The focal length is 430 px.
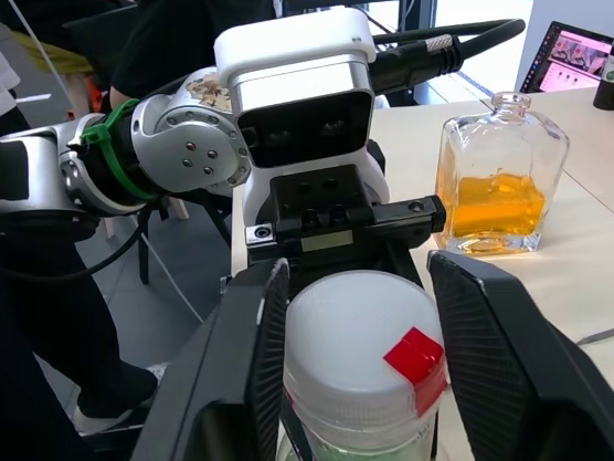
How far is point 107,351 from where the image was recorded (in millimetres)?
920

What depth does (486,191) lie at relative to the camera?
0.36m

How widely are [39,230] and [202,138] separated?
12.9 centimetres

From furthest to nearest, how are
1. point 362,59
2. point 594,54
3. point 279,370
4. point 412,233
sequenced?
point 594,54 > point 412,233 > point 362,59 > point 279,370

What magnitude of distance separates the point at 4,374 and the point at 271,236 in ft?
1.90

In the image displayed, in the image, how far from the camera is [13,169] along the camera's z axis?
261 mm

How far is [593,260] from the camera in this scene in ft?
1.26

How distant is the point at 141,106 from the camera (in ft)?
0.79

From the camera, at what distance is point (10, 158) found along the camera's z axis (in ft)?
0.86

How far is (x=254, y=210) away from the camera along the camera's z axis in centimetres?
17.6

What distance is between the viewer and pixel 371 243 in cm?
15.8

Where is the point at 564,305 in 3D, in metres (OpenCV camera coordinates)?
(0.209, 0.061, 0.345)

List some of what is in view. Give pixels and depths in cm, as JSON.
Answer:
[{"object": "white cap", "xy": [351, 329], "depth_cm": 9.6}, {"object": "square bottle", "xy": [501, 184], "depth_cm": 35.9}]

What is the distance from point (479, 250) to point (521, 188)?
6.8cm

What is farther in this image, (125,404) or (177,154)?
(125,404)

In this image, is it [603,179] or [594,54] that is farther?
[594,54]

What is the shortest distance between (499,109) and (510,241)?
11.9 centimetres

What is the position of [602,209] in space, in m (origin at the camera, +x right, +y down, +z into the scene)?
(0.308, -0.022, 0.443)
